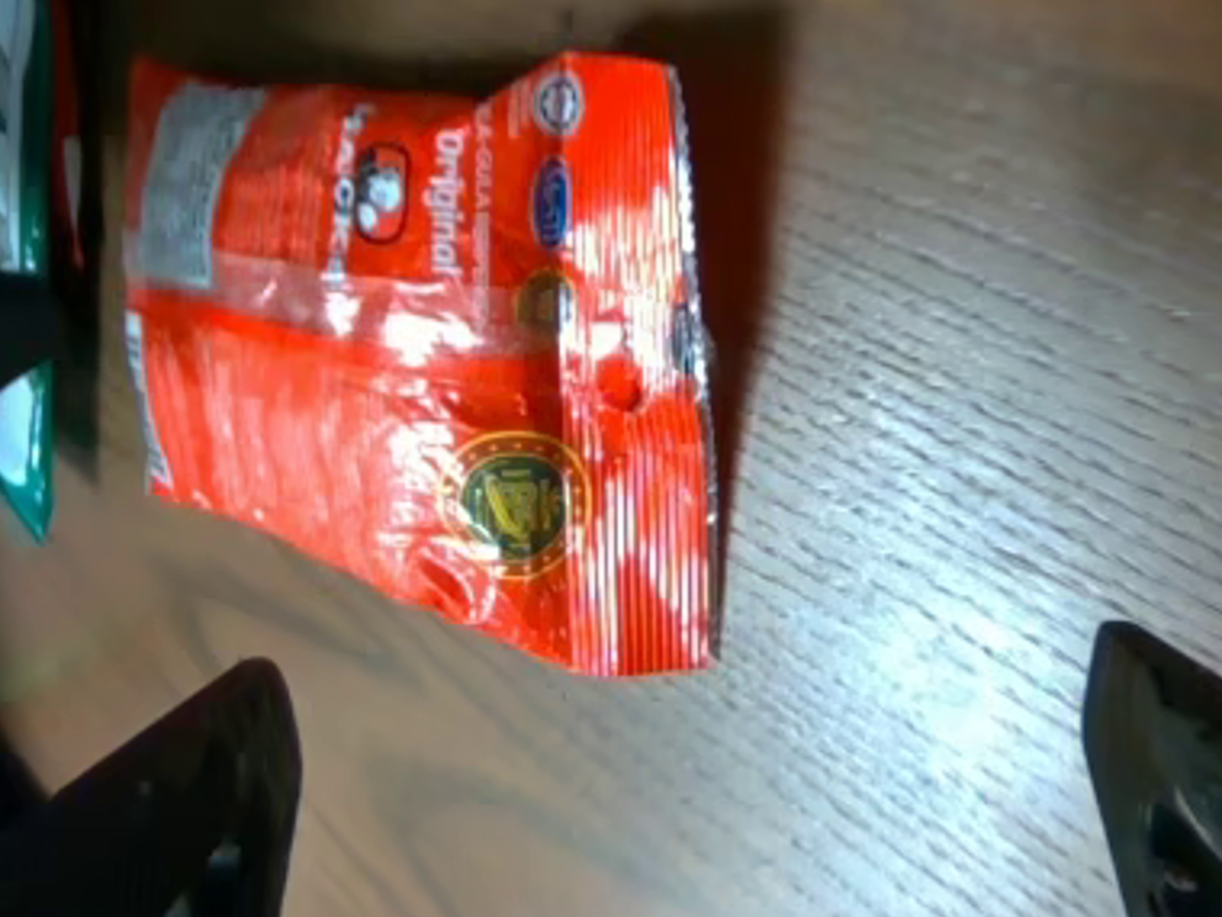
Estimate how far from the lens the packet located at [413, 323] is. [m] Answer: 0.184 meters
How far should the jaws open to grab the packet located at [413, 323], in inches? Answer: 3.7 inches
